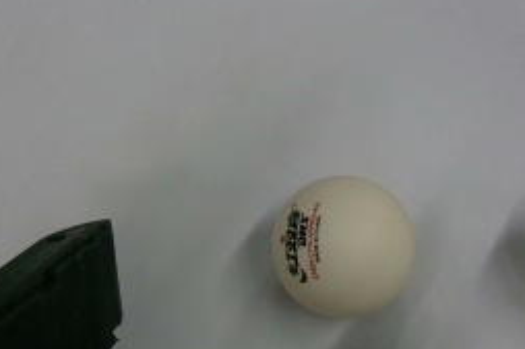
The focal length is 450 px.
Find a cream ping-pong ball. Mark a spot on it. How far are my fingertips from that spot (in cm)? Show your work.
Where the fingertips would meet: at (329, 253), depth ≈ 11.4 cm
Cream ping-pong ball: at (344, 240), depth ≈ 11.0 cm
Forward = object depth - fingertip depth = 11.0 - 11.4 = -0.4 cm
Right of the fingertips ≈ 0.3 cm
Down from the fingertips ≈ -0.3 cm
Straight-line distance = √(forward² + right² + down²) = √((-0.4)² + 0.3² + (-0.3)²) = 0.6 cm
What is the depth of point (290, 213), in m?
0.117
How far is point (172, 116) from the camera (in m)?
0.167
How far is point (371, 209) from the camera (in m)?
0.114
